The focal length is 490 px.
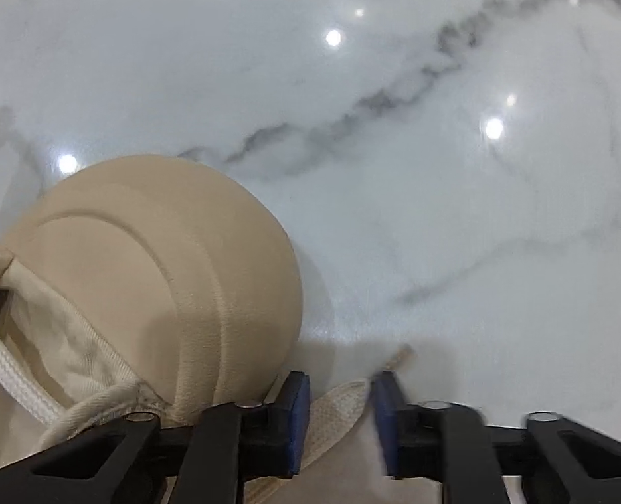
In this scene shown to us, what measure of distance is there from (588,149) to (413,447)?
0.428 ft

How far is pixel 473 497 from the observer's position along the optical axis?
0.062 meters

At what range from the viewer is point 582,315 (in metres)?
0.144

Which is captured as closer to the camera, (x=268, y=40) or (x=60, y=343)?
(x=60, y=343)

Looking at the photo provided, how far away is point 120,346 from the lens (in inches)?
3.94

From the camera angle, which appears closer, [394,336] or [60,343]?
[60,343]

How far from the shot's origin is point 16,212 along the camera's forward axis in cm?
16.0

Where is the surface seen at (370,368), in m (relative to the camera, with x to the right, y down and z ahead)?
(0.018, 0.034, 0.143)

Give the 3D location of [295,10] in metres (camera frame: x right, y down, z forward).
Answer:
(-0.007, -0.093, 0.176)

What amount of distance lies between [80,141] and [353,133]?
0.099 meters

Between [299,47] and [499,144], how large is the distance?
0.262 ft

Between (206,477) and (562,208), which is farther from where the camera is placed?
(562,208)

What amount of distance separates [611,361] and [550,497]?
0.318ft

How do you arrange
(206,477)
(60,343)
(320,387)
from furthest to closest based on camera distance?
1. (320,387)
2. (60,343)
3. (206,477)

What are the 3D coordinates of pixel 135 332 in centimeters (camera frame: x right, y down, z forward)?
(-3.8, 1.7, 10.1)

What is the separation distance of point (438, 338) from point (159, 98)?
0.415 feet

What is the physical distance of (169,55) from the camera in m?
0.173

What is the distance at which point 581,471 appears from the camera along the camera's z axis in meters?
0.064

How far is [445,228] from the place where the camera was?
0.153 meters

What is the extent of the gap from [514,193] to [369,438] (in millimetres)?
92

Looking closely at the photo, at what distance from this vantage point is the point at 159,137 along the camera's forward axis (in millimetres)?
165

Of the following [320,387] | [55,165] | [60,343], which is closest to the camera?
[60,343]

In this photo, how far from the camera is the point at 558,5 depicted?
0.176 meters
